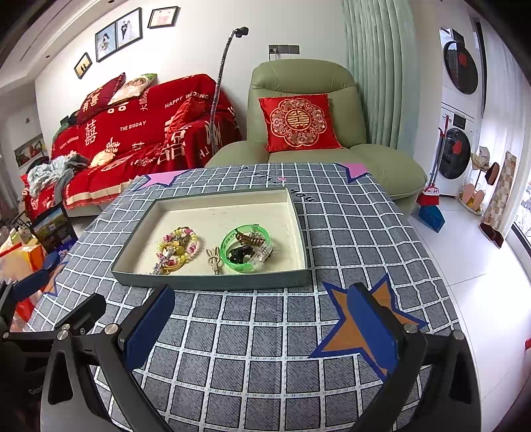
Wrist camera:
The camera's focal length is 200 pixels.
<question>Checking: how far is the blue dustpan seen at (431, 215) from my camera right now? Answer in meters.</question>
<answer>1.103</answer>
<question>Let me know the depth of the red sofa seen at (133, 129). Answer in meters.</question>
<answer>1.368</answer>
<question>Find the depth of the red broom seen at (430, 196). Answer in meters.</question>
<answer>1.080</answer>
